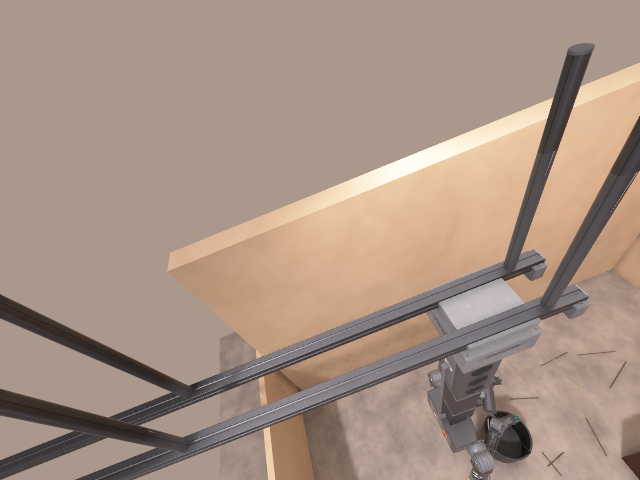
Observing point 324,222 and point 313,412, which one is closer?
point 324,222

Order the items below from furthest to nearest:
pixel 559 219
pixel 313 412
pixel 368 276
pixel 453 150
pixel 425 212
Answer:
pixel 313 412 → pixel 559 219 → pixel 368 276 → pixel 425 212 → pixel 453 150

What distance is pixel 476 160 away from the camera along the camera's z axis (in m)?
1.575

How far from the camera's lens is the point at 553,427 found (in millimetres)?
2393

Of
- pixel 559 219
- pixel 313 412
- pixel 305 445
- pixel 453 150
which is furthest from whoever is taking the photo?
pixel 313 412

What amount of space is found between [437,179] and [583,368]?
2529mm

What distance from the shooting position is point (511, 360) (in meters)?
2.795

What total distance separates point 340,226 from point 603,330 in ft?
9.869

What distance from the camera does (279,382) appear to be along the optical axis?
2.708 meters

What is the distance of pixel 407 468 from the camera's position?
97.64 inches

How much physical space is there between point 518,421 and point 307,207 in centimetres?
221.4

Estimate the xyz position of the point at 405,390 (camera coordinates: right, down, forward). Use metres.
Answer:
(0.869, 1.530, 2.879)

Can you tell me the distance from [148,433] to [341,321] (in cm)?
182.4

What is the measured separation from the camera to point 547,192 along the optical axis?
75.73 inches

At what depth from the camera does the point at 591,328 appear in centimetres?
278.5

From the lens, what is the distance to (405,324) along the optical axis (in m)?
2.715

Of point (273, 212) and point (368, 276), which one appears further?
point (368, 276)

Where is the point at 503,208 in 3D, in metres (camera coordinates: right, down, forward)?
(1.243, -0.213, 1.918)

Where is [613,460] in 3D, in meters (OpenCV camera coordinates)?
(2.258, 1.696, 2.178)

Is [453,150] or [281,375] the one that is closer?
[453,150]

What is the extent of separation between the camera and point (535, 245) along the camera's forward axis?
7.709ft

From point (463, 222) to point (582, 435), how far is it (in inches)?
83.47

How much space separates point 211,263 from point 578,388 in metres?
3.272
